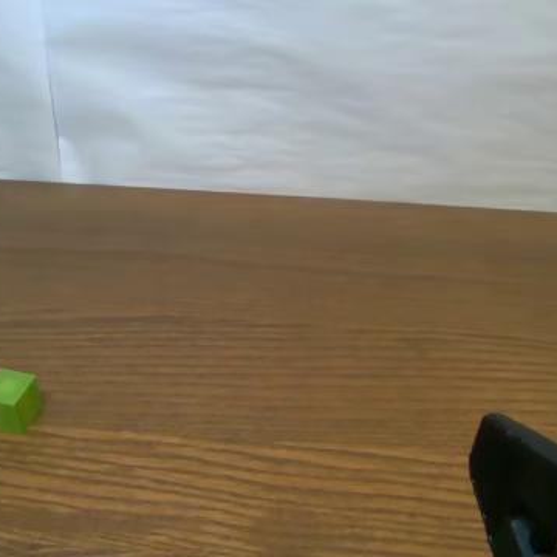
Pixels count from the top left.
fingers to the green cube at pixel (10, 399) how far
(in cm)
Approximately 24.0 centimeters.

